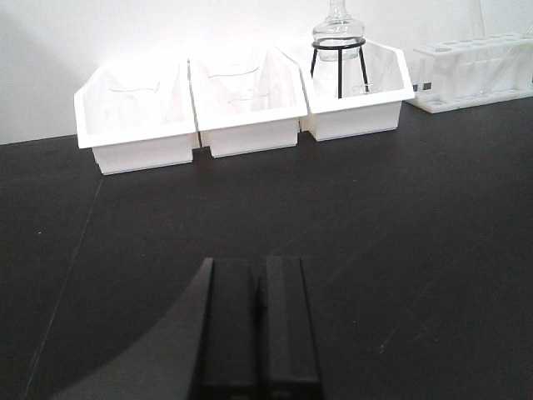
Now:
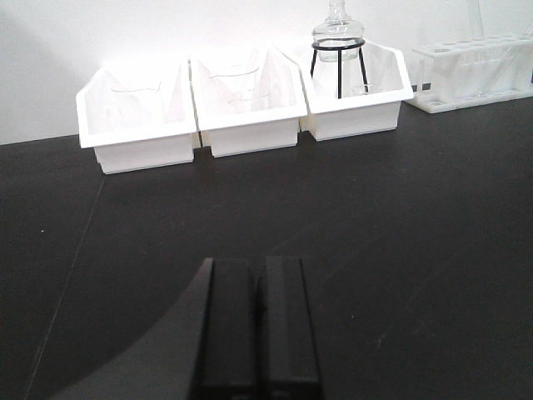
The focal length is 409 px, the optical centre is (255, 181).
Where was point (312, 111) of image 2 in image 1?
[312, 111]
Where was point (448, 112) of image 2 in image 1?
[449, 112]
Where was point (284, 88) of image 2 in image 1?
[284, 88]
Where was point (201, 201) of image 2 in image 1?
[200, 202]
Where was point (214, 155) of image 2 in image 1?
[213, 155]
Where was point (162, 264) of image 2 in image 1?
[161, 266]
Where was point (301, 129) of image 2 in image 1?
[301, 129]
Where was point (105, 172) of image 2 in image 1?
[103, 172]
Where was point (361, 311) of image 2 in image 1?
[363, 314]
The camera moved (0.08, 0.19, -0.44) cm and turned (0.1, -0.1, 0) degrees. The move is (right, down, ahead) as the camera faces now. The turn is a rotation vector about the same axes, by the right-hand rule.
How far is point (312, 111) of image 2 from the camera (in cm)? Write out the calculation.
Same point in image 1: (312, 111)
Lens distortion: small
Without the rotation = (312, 111) rotated by (-0.1, 0.1, 0) degrees = (313, 112)
Disparity in x = 313 - 312 = 1 px, too small to triangulate
Depth by eye ≈ 58.2 cm
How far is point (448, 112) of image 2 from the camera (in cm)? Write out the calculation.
Same point in image 1: (449, 112)
Lens distortion: small
Without the rotation = (449, 112) rotated by (-0.1, 0.1, 0) degrees = (450, 113)
Disparity in x = 450 - 448 = 2 px, too small to triangulate
Depth by eye ≈ 68.1 cm
